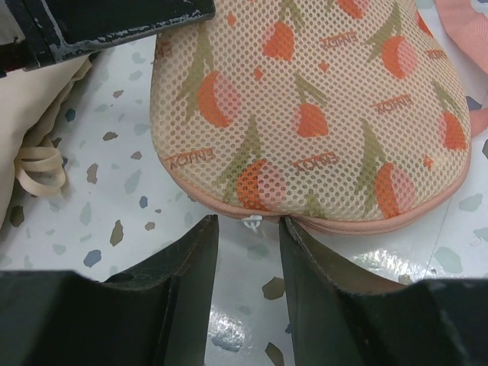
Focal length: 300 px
Looking at the gripper, is the bag near <319, 112> off to its left or its right?
For the bag near <319, 112>, it's right.
Say whether the pink strap near <465, 24> is less than 0.5 m from the pincer tips. Reply YES or NO.
YES.
How far away from the viewer does the bag near <319, 112> sit? I need it in metres.
0.153 m or so.
